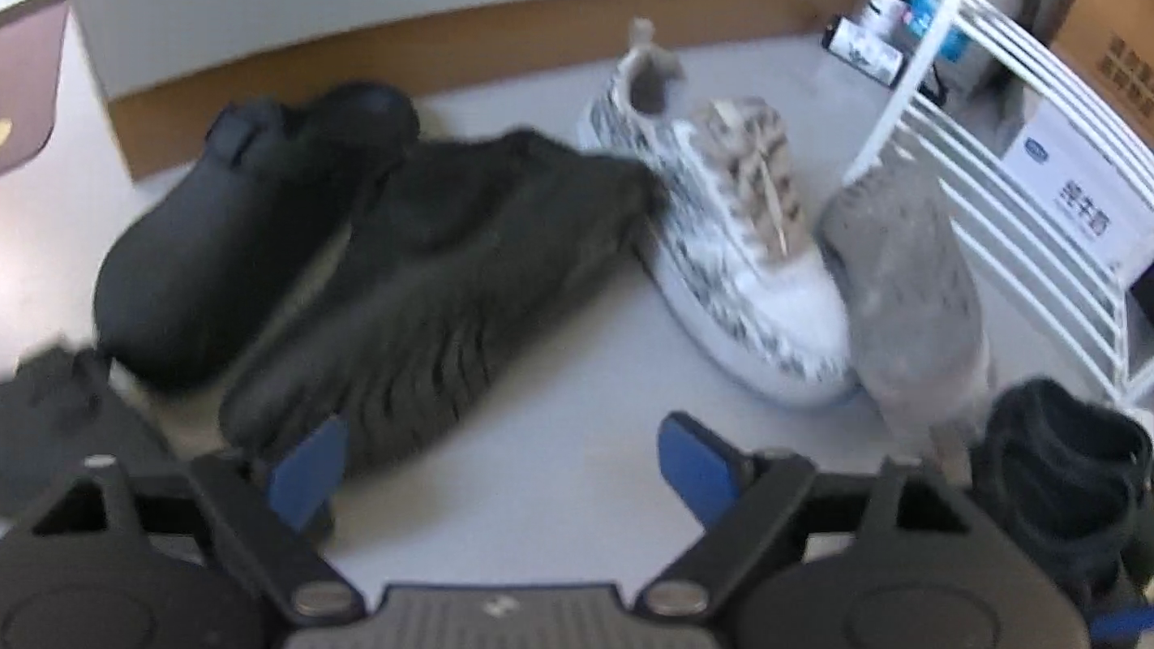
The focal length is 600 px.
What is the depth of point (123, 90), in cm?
35.8
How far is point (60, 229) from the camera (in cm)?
38.8
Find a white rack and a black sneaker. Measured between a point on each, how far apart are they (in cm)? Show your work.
White rack: pixel (1007, 232), depth ≈ 53.2 cm
Black sneaker: pixel (475, 239), depth ≈ 30.3 cm
Difference in the image plane ≈ 62.1 cm
Depth difference = 53.2 - 30.3 = 22.9 cm
Total distance = √(difference in the image plane² + depth difference²) = √(62.1² + 22.9²) = 66.2 cm
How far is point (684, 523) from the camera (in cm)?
31.5
